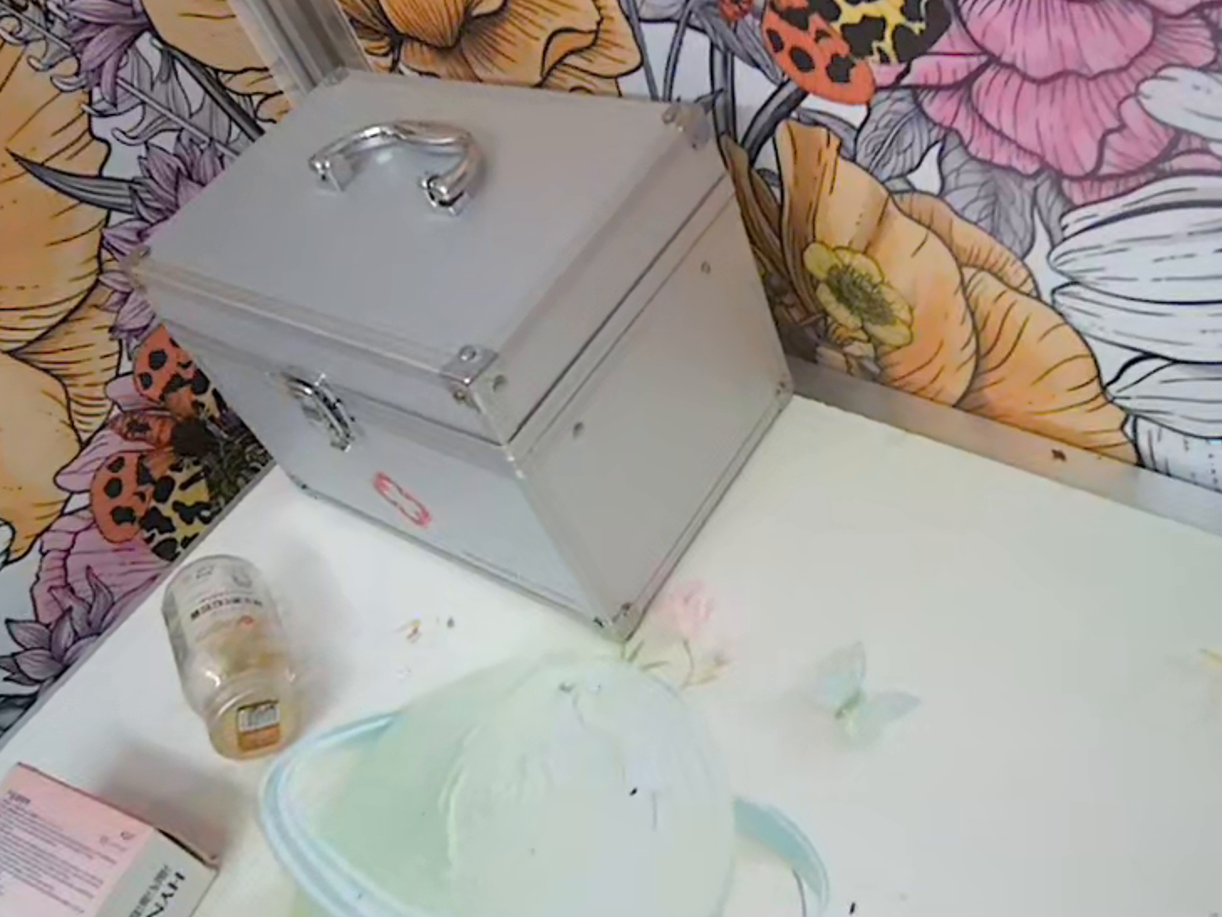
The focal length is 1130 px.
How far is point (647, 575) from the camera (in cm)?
51.8
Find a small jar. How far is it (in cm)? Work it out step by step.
Pixel: (220, 611)
Edges: (201, 556), (262, 757)
Size in pixels = sqrt((262 - 201)^2 + (757 - 556)^2) = 210 px
Real size ≈ 9.9 cm
Distance from the camera = focal length * real size / size in pixels = 1130 * 9.9 / 210 = 53.3 cm
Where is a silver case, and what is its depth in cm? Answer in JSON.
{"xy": [532, 339], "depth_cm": 41.8}
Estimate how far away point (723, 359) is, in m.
0.518
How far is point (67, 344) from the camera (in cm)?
62.4
